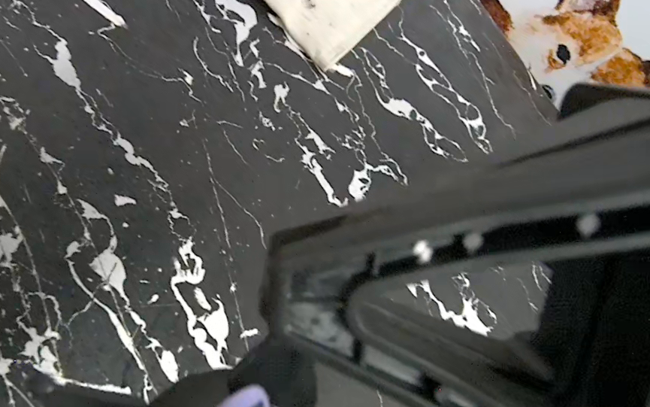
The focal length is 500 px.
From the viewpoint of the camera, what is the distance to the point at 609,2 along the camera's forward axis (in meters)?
0.494

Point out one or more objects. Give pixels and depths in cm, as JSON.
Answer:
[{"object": "black marble table", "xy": [13, 84], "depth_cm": 24.2}]

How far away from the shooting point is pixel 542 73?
0.557m

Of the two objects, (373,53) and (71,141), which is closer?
(71,141)

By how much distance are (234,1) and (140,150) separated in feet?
0.433

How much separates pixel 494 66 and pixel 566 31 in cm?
9.8

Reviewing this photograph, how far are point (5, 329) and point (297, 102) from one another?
217 mm

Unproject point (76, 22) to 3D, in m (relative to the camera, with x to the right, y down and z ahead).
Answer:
(-0.144, -0.098, 0.273)

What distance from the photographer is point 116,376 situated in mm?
227

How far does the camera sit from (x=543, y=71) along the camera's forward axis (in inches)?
21.84

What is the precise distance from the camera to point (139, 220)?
0.256m

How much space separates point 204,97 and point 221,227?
0.079m

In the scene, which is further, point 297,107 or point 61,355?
point 297,107

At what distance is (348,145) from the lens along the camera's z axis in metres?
0.356

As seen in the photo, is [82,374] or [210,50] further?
[210,50]

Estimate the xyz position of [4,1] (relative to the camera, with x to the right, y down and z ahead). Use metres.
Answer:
(-0.176, -0.104, 0.253)

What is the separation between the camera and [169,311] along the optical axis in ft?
0.822

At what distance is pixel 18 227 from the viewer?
0.223 metres
